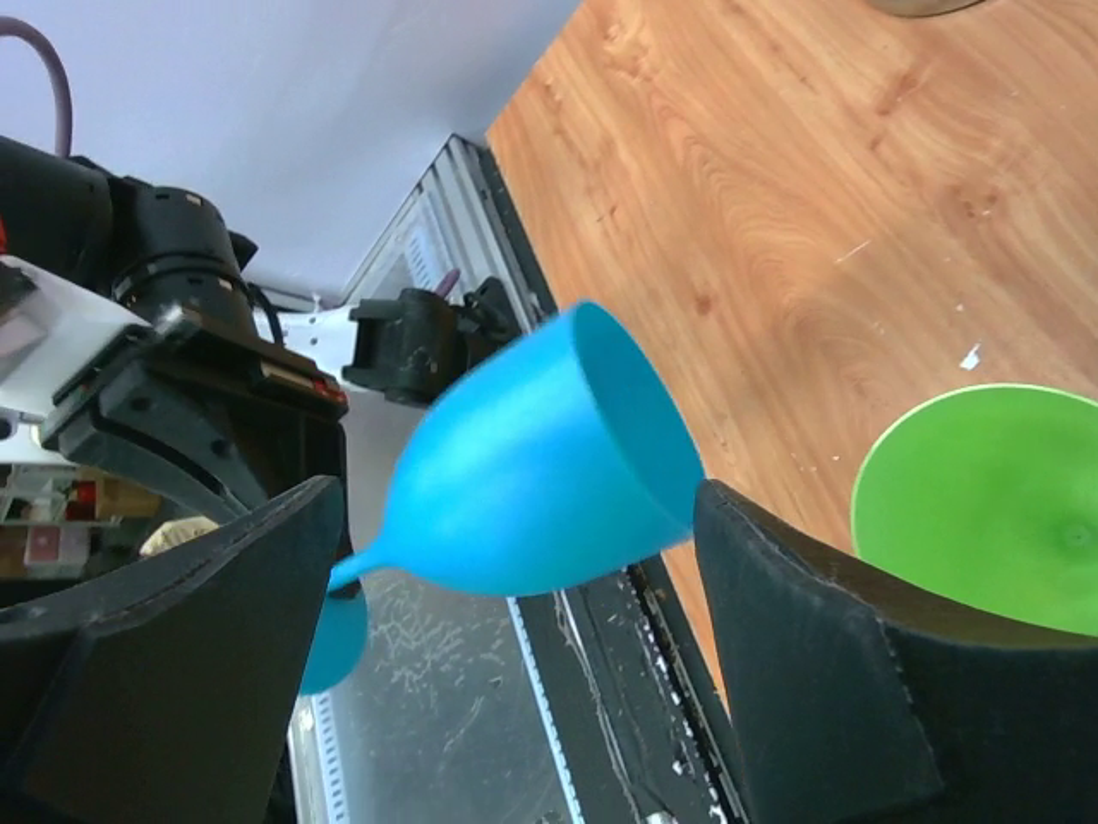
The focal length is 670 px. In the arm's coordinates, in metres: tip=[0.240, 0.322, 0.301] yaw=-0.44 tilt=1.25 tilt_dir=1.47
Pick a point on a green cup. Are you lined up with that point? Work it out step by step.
Green cup: pixel (973, 507)
Spot straight below the gripper: (661, 511)
Offset right in the picture ≈ 0.048 m
Offset up in the picture ≈ 0.007 m
Picture right, in the arm's axes = (cos(yaw), sin(yaw)) = (cos(-0.44), sin(-0.44)) = (0.905, -0.426)
Picture up, in the arm's axes = (-sin(yaw), cos(yaw)) = (0.426, 0.905)
Move = offset right × picture right + offset up × picture up = 0.048 × (0.905, -0.426) + 0.007 × (0.426, 0.905) = (0.046, -0.014) m
Target = tip + move = (0.240, 0.322) + (0.046, -0.014) = (0.286, 0.308) m
Distance to move = √(0.046² + (-0.014)²) = 0.048 m
Lined up (within 0.02 m)? 0.048 ≥ 0.02, so no
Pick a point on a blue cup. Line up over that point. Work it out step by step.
Blue cup: pixel (546, 476)
Spot straight below the gripper: (661, 511)
Offset right in the picture ≈ -0.024 m
Offset up in the picture ≈ 0.011 m
Picture right, in the arm's axes = (cos(yaw), sin(yaw)) = (cos(-0.44), sin(-0.44)) = (0.905, -0.426)
Picture up, in the arm's axes = (-sin(yaw), cos(yaw)) = (0.426, 0.905)
Move = offset right × picture right + offset up × picture up = -0.024 × (0.905, -0.426) + 0.011 × (0.426, 0.905) = (-0.017, 0.020) m
Target = tip + move = (0.240, 0.322) + (-0.017, 0.020) = (0.223, 0.342) m
Distance to move = √((-0.017)² + 0.020²) = 0.026 m
Lined up already (within 0.02 m)? 0.026 ≥ 0.02, so no
